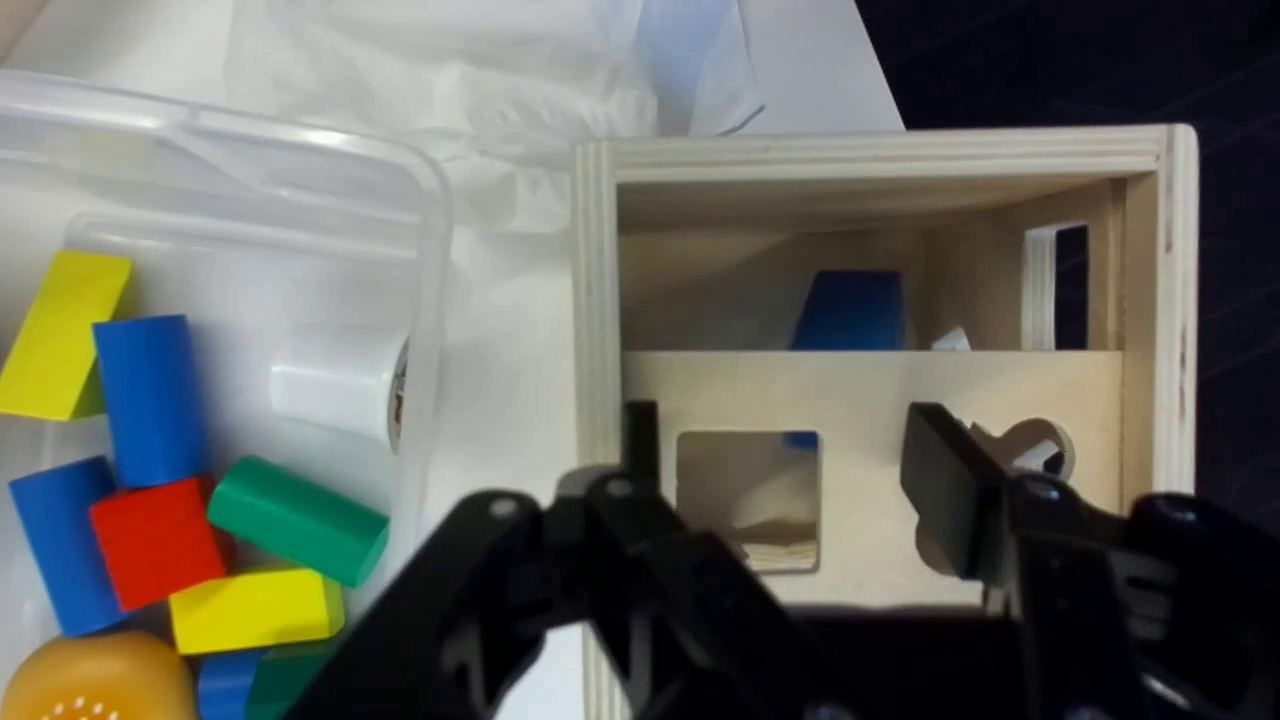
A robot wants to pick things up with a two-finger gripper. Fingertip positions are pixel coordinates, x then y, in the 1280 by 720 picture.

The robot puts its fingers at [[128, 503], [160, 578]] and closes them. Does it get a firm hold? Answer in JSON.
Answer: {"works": false, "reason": "too_narrow"}

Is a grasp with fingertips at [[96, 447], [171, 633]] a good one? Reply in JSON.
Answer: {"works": true}

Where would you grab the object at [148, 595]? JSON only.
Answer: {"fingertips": [[117, 470], [170, 608]]}

